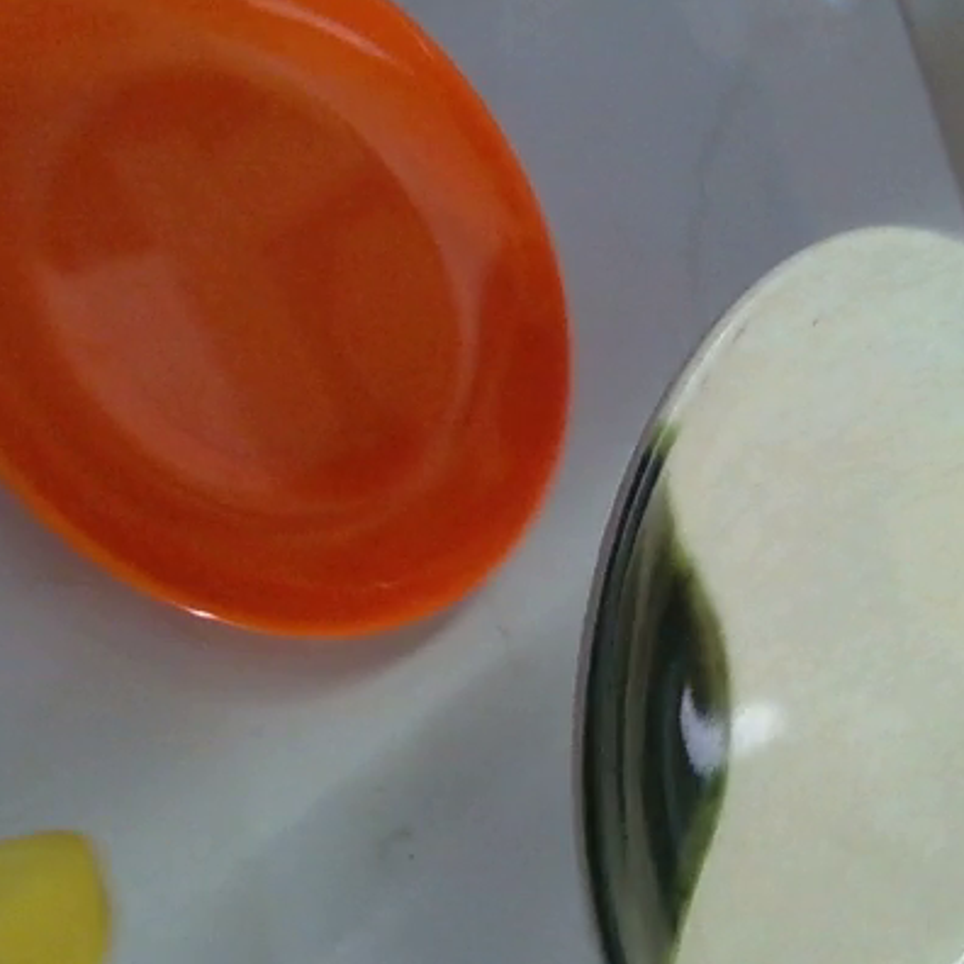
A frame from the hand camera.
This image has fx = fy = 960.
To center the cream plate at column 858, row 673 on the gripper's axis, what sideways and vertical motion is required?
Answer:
Shift 5.2 centimetres to the right and 2.2 centimetres down.
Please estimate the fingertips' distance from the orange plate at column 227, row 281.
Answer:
Around 14.7 centimetres, I'd say.
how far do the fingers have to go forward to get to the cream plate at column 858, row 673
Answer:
I'd say 6.7 centimetres.
